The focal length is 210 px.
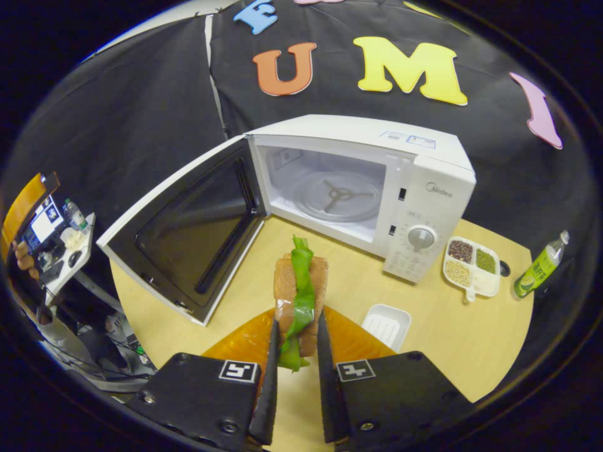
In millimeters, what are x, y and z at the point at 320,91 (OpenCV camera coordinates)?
(73, -527, 539)

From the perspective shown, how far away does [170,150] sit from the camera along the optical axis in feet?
2.517

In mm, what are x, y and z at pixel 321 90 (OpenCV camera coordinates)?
(78, -529, 534)

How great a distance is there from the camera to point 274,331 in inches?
4.09

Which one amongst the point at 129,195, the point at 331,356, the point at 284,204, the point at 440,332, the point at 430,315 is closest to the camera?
the point at 331,356

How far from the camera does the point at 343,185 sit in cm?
53.3

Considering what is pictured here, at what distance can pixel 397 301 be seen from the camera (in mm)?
305

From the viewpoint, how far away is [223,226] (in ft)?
1.191

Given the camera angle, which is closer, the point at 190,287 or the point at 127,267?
the point at 127,267

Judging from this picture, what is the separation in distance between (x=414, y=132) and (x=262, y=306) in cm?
48.5

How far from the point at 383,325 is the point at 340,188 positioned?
1.296 ft

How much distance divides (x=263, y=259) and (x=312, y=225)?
5.56 inches

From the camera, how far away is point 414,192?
217 millimetres

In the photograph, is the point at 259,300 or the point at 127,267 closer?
the point at 127,267

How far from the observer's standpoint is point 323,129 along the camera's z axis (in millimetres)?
344

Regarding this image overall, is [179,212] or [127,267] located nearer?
[127,267]

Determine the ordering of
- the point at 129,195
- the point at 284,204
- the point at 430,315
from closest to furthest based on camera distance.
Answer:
1. the point at 430,315
2. the point at 284,204
3. the point at 129,195

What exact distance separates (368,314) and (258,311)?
0.612 feet

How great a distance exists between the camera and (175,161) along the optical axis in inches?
32.16

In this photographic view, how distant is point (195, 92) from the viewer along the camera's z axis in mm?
661

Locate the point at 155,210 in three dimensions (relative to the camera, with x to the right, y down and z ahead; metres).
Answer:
(-0.180, -0.023, 0.200)

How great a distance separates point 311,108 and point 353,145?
48.7cm
